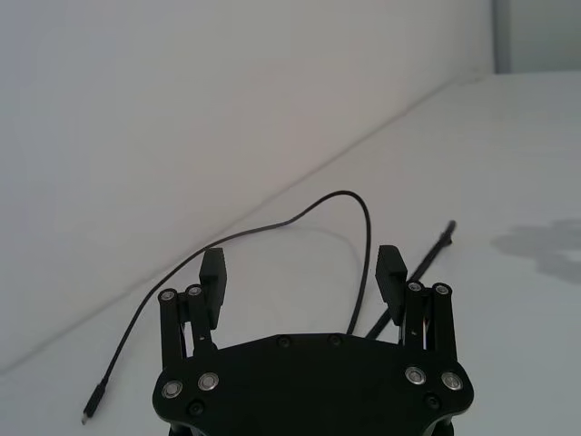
**In this picture, how far from the camera is the spot at 460,321 (cm)?**
That's 28.8 centimetres.

**Would you say the spot at 330,290 lies more than 15 centimetres from where the camera is? Answer yes or no.**
yes

**From this vantage point, how far off is the spot at 389,134 (cm)?**
The depth is 64.2 centimetres.

**The spot at 339,328 is less than 70 centimetres from camera, true? Answer yes or no.**
yes

**Is the separation between the spot at 241,184 and the camera under 90 centimetres? Answer yes or no.**
yes

**Can you tell how far the spot at 425,292 is from the camera (cm)?**
Looks like 14.5 centimetres.

**Please tell me the depth of the spot at 334,223 as seen from the camera. Use cm.**
About 46.3 centimetres.

